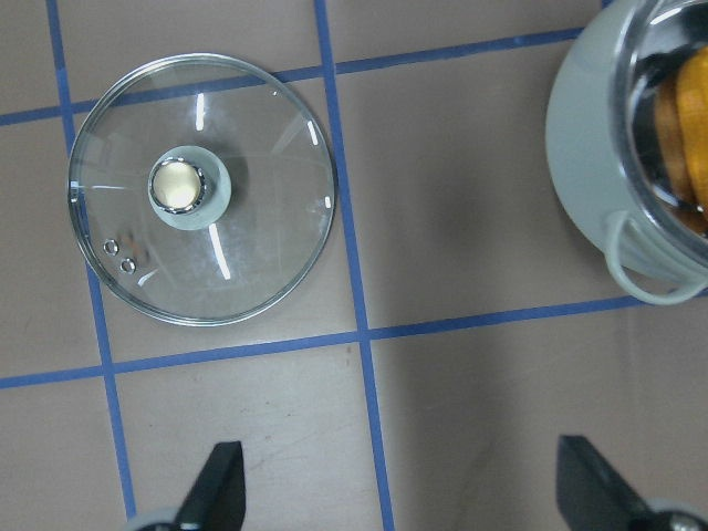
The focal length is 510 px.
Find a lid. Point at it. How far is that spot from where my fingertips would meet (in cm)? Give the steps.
Where the fingertips would meet: at (396, 451), depth: about 16.0 cm
Lid: at (202, 176), depth: about 40.3 cm
Ahead = object depth - fingertip depth = 40.3 - 16.0 = 24.3 cm
Right of the fingertips: about -13.5 cm
Down from the fingertips: about -12.8 cm
Straight-line distance = sqrt(ahead^2 + right^2 + down^2) = sqrt(24.3^2 + (-13.5)^2 + (-12.8)^2) = 30.6 cm
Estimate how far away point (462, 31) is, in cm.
44.2
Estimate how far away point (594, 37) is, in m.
0.345
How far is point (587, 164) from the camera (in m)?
0.353
